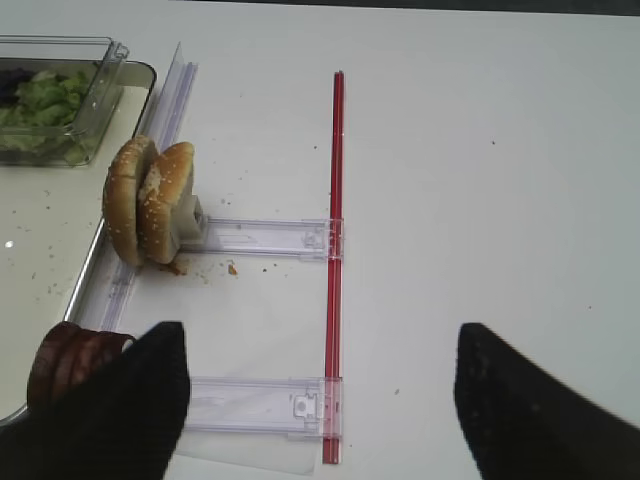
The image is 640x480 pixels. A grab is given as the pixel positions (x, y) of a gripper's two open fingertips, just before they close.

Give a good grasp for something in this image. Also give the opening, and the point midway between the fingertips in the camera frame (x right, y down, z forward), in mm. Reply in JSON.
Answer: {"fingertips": [[96, 192], [207, 193]], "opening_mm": 78, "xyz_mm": [-122, -23, 350]}

